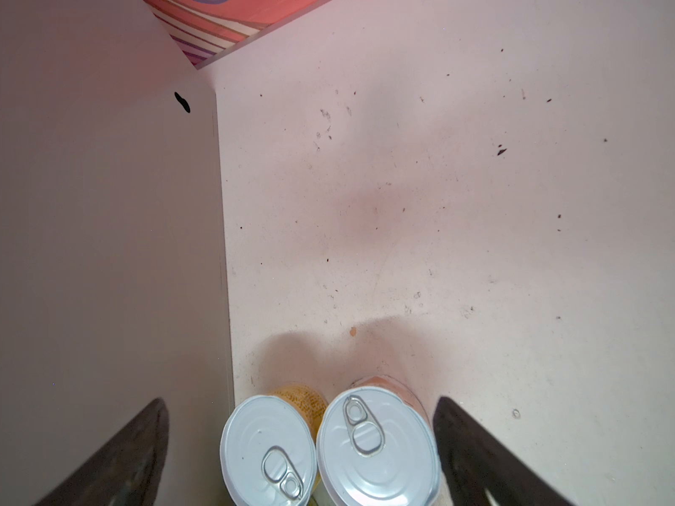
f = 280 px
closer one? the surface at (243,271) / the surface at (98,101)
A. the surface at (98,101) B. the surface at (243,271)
A.
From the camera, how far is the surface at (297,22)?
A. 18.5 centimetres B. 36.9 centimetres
B.
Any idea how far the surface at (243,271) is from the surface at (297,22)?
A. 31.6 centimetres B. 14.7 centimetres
A.
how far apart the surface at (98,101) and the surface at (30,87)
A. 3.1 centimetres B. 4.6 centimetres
B.
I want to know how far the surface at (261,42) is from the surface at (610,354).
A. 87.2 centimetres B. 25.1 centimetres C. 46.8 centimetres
C.
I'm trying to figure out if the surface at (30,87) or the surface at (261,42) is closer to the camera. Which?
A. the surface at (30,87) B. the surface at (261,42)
A.
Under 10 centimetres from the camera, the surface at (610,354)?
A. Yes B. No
B.
